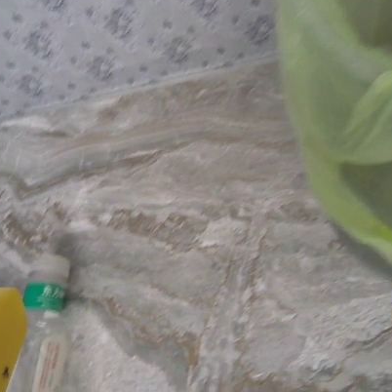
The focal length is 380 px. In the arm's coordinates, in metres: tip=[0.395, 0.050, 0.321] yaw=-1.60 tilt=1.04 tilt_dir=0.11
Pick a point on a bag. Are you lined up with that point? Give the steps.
Bag: at (360, 119)
Going straight down, the gripper lands at: (290, 378)
Offset right in the picture ~ 0.052 m
Offset up in the picture ~ 0.068 m
Picture right, in the arm's axes = (cos(yaw), sin(yaw)) = (cos(-1.60), sin(-1.60)) = (-0.029, -1.000)
Picture up, in the arm's axes = (-sin(yaw), cos(yaw)) = (1.000, -0.029)
Move = offset right * picture right + offset up * picture up = 0.052 * (-0.029, -1.000) + 0.068 * (1.000, -0.029) = (0.066, -0.054) m
New position = tip + move = (0.395, 0.050) + (0.066, -0.054) = (0.461, -0.004) m
Distance to move = sqrt(0.066**2 + (-0.054)**2) = 0.085 m
Lined up (within 0.02 m)? 0.085 >= 0.02, so no
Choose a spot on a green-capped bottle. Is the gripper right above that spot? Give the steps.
Green-capped bottle: at (43, 315)
Going straight down, the gripper lands at: (290, 378)
Offset right in the picture ~ -0.234 m
Offset up in the picture ~ 0.058 m
Picture right, in the arm's axes = (cos(yaw), sin(yaw)) = (cos(-1.60), sin(-1.60)) = (-0.029, -1.000)
Picture up, in the arm's axes = (-sin(yaw), cos(yaw)) = (1.000, -0.029)
Move = offset right * picture right + offset up * picture up = -0.234 * (-0.029, -1.000) + 0.058 * (1.000, -0.029) = (0.065, 0.232) m
New position = tip + move = (0.395, 0.050) + (0.065, 0.232) = (0.460, 0.282) m
Distance to move = sqrt(0.065**2 + 0.232**2) = 0.241 m
Lined up (within 0.02 m)? 0.241 >= 0.02, so no
